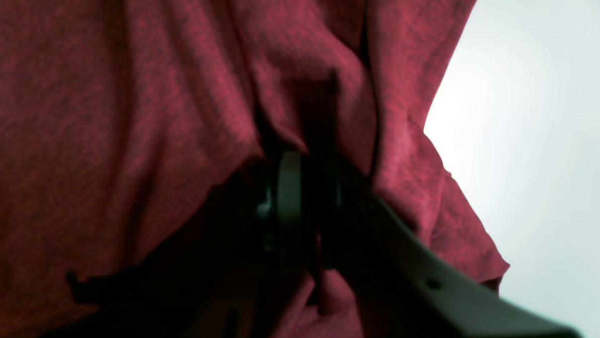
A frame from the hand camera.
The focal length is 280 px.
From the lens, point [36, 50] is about 3.5 inches away.
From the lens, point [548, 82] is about 6.7 inches away.
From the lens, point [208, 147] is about 4.0 inches away.
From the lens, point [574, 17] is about 6.6 inches away.
